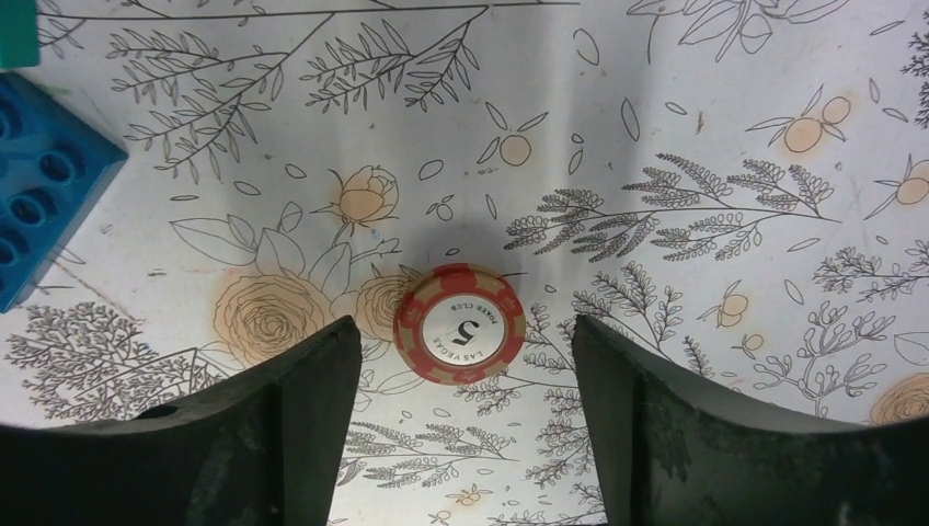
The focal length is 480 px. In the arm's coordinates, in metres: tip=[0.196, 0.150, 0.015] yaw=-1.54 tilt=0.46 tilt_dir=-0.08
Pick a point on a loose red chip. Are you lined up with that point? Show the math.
Loose red chip: pixel (459, 326)
Going straight down, the gripper lands at: (465, 315)
Offset right in the picture ≈ -0.002 m
Offset up in the picture ≈ -0.004 m
Picture right, in the arm's axes = (cos(yaw), sin(yaw)) = (cos(-1.54), sin(-1.54)) = (0.031, -1.000)
Picture up, in the arm's axes = (-sin(yaw), cos(yaw)) = (1.000, 0.031)
Move = offset right × picture right + offset up × picture up = -0.002 × (0.031, -1.000) + (-0.004) × (1.000, 0.031) = (-0.004, 0.002) m
New position = tip + move = (0.196, 0.150) + (-0.004, 0.002) = (0.192, 0.152) m
Distance to move = √((-0.004)² + 0.002²) = 0.004 m
Lined up (within 0.02 m)? 0.004 < 0.02, so yes
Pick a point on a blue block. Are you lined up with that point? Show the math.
Blue block: pixel (44, 197)
Going straight down, the gripper lands at: (465, 315)
Offset right in the picture ≈ -0.113 m
Offset up in the picture ≈ 0.044 m
Picture right, in the arm's axes = (cos(yaw), sin(yaw)) = (cos(-1.54), sin(-1.54)) = (0.031, -1.000)
Picture up, in the arm's axes = (-sin(yaw), cos(yaw)) = (1.000, 0.031)
Move = offset right × picture right + offset up × picture up = -0.113 × (0.031, -1.000) + 0.044 × (1.000, 0.031) = (0.040, 0.114) m
New position = tip + move = (0.196, 0.150) + (0.040, 0.114) = (0.236, 0.264) m
Distance to move = √(0.040² + 0.114²) = 0.121 m
Lined up (within 0.02 m)? 0.121 ≥ 0.02, so no
